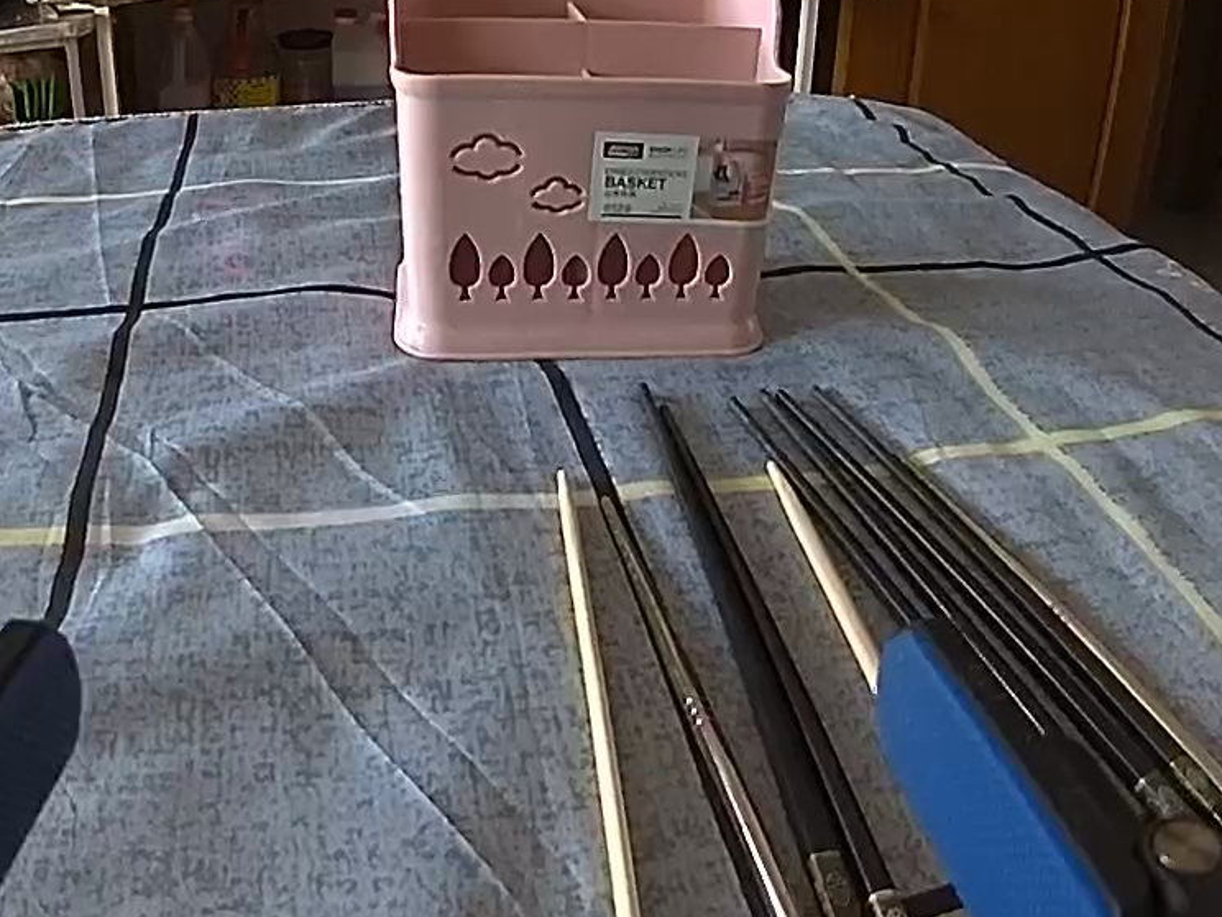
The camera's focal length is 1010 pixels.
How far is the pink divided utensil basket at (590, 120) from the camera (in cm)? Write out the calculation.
Actual span ≈ 13.7 cm
Edge pixels: (399, 159), (775, 155)
Span in pixels = √((775 - 399)² + (159 - 155)²) = 376 px
Distance from the camera = focal length · actual span / span in pixels = 1010 · 13.7 / 376 = 36.8 cm
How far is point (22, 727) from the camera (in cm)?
8.8
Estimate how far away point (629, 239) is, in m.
0.37
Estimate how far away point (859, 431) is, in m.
0.33
